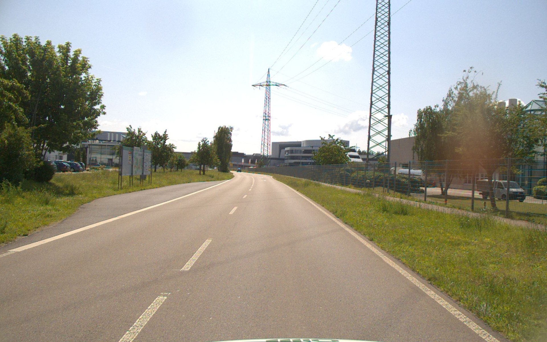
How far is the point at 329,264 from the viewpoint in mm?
7562

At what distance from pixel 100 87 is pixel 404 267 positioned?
70.3 feet

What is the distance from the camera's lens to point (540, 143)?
1684 cm

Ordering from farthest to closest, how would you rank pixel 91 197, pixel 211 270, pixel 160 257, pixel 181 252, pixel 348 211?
pixel 91 197, pixel 348 211, pixel 181 252, pixel 160 257, pixel 211 270

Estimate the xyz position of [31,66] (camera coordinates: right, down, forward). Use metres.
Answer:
(-11.83, -4.64, 22.09)

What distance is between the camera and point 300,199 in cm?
2357

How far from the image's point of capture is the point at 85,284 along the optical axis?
6.05 m

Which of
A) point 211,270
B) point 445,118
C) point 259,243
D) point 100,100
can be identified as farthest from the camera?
point 445,118

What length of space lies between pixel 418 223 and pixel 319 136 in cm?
5001

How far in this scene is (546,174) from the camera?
1485cm

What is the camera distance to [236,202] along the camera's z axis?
21.3 meters

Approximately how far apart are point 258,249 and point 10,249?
15.3 ft

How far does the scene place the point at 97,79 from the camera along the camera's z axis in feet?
80.7

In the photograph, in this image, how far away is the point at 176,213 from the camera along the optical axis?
15.6 m

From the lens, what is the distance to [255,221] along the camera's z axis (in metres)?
13.7

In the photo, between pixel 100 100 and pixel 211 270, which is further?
pixel 100 100

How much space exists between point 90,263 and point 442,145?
41598 mm

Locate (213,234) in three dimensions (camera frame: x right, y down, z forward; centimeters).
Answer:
(-151, 148, 1078)

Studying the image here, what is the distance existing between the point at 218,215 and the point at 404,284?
9.37 meters

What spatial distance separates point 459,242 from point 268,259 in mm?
4560

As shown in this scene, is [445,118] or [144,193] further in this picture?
[445,118]

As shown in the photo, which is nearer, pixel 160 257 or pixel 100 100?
pixel 160 257

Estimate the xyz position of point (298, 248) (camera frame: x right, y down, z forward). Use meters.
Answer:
(0.40, 1.49, 8.88)
